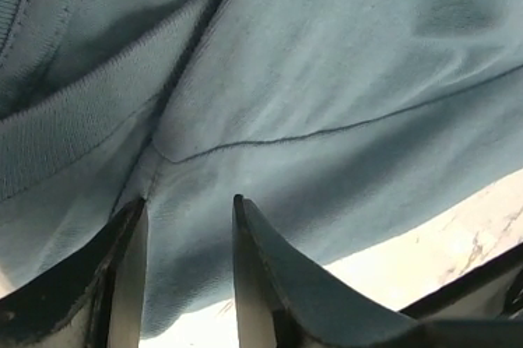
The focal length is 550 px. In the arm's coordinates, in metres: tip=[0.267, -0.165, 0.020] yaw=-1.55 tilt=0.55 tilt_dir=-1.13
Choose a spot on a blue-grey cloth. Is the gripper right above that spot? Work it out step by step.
Blue-grey cloth: at (341, 14)
Going straight down, the gripper lands at: (173, 195)
Gap right in the picture: about 0.048 m
Gap up in the picture: about 0.045 m
Picture right, in the arm's axes = (cos(yaw), sin(yaw)) = (cos(-1.55), sin(-1.55)) = (0.021, -1.000)
Picture up, in the arm's axes = (-sin(yaw), cos(yaw)) = (1.000, 0.021)
Move = gap right * picture right + gap up * picture up = 0.048 * (0.021, -1.000) + 0.045 * (1.000, 0.021) = (0.046, -0.047) m
Goal = tip + move = (0.267, -0.165) + (0.046, -0.047) = (0.313, -0.212) m
Distance to move = sqrt(0.046^2 + (-0.047)^2) = 0.066 m
Lined up (within 0.02 m)? 0.066 >= 0.02, so no
